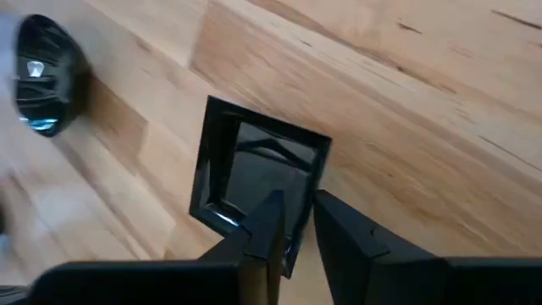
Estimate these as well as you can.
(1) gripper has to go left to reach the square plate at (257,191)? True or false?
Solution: True.
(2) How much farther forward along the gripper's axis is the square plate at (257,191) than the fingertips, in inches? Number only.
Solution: 0.8
